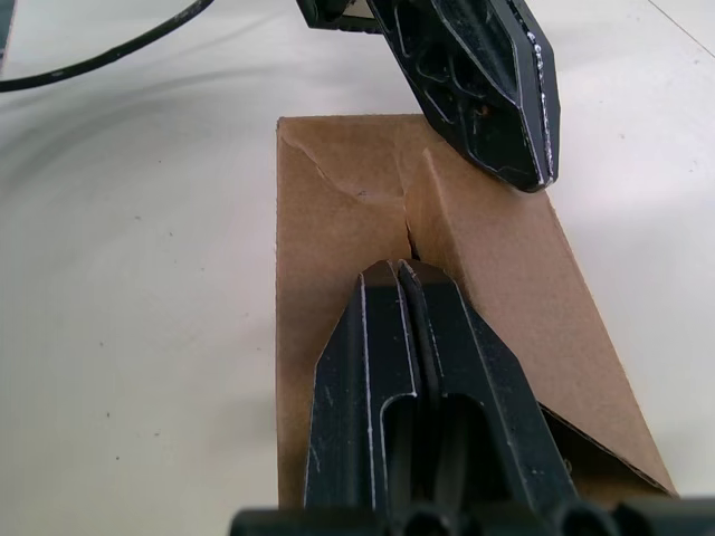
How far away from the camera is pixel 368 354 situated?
0.064 metres

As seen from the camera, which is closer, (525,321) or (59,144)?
(525,321)

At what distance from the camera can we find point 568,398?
0.084 m

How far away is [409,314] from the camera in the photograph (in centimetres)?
7.3

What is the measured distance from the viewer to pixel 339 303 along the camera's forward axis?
0.321 ft

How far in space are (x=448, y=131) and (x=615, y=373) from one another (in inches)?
2.66

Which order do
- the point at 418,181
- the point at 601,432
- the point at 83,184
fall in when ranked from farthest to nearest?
the point at 83,184 → the point at 418,181 → the point at 601,432

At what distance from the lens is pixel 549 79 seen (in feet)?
0.329

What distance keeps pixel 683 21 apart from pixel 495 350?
37.8 cm

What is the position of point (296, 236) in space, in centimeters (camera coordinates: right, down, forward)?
(-1.5, -0.7, 10.8)

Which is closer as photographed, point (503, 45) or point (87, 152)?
point (503, 45)

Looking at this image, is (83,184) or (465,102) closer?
(465,102)

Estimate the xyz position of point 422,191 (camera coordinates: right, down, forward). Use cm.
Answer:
(1.6, -1.8, 10.9)

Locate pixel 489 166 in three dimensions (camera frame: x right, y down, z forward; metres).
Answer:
(0.032, -0.024, 0.106)

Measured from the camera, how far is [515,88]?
9.5 centimetres

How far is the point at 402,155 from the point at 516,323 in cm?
5.5

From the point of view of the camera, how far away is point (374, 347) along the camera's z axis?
2.56 inches

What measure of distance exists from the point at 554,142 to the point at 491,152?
1.5 centimetres

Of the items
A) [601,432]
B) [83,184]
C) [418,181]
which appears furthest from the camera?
[83,184]

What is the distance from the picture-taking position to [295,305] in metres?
0.100

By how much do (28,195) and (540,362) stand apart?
0.233m

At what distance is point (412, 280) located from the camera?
0.081 m
